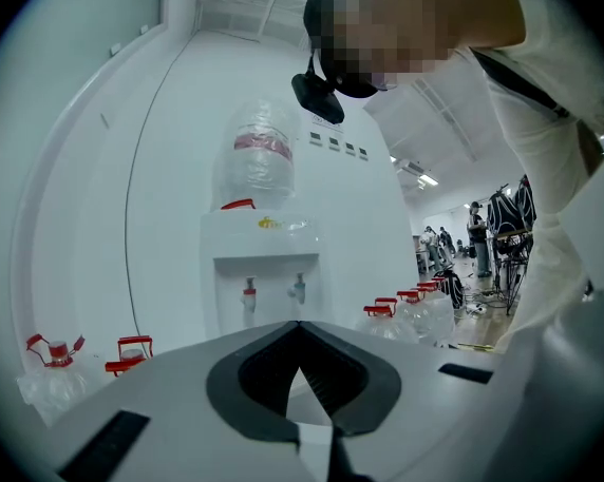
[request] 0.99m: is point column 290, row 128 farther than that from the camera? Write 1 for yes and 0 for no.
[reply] 0
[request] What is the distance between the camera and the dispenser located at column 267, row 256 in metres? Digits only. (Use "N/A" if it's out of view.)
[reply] 0.341
